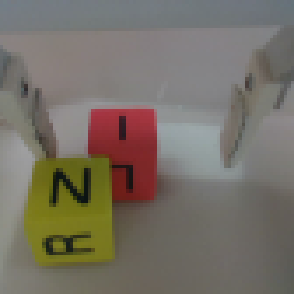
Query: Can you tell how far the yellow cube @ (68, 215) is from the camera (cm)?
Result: 14.3 cm
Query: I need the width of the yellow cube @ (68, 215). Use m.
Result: 0.033 m
